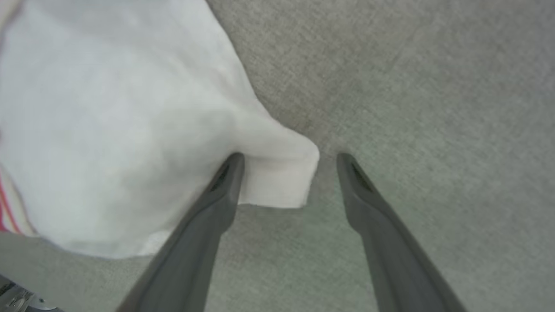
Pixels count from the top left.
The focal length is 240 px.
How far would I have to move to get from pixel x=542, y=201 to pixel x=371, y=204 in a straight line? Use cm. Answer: approximately 12.0 centimetres
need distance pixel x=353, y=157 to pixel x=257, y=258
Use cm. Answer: approximately 7.0 centimetres
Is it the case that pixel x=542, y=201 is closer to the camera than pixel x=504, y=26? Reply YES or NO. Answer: NO
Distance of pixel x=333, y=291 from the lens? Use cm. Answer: approximately 12.9 centimetres
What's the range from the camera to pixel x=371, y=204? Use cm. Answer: approximately 7.6 centimetres
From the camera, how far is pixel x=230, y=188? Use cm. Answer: approximately 8.9 centimetres
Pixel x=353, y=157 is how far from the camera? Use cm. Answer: approximately 10.0 centimetres
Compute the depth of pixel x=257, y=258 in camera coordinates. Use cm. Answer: approximately 12.2 centimetres
